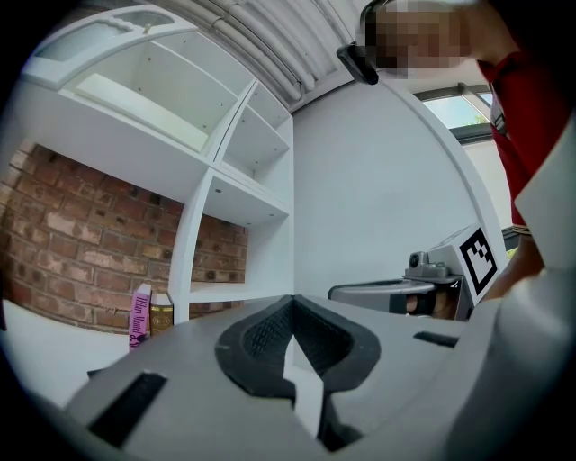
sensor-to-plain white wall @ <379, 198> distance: 603mm
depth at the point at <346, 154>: 777mm
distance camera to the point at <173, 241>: 398mm
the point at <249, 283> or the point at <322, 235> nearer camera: The point at <249, 283>
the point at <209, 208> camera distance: 398mm
